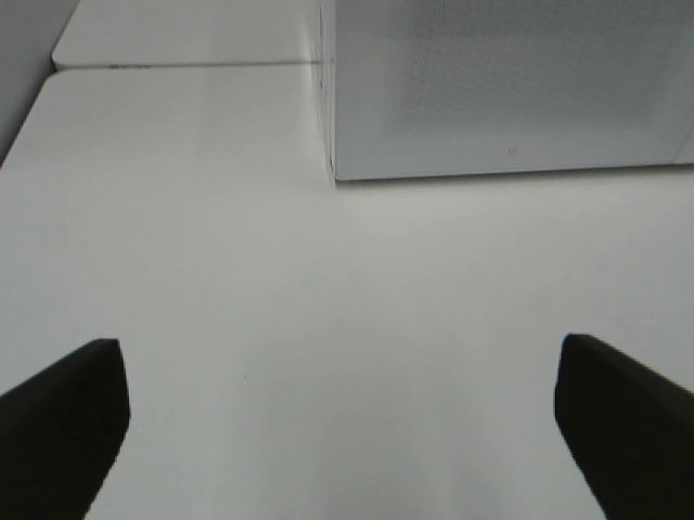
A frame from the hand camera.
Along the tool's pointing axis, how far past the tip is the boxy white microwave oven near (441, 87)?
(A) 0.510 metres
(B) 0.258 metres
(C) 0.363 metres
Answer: C
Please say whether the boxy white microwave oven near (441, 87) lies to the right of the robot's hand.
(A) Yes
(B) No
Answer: A
